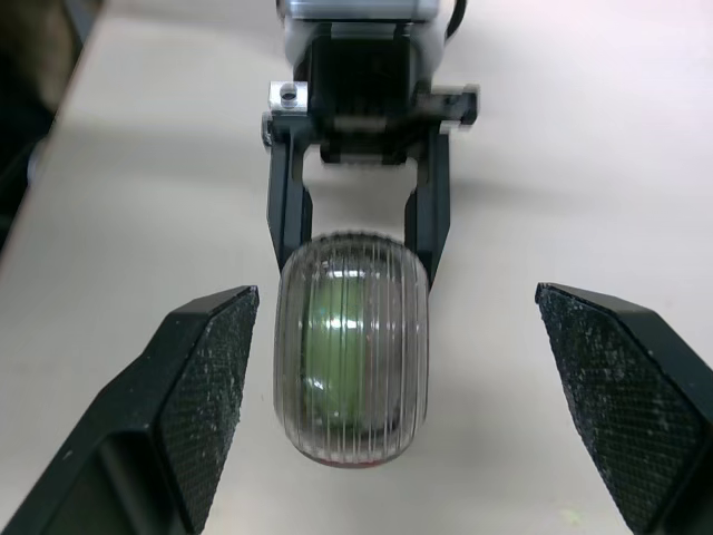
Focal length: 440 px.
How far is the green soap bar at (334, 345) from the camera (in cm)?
12.8
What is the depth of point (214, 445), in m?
0.075
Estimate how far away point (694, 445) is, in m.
0.059
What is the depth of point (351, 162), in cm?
20.7
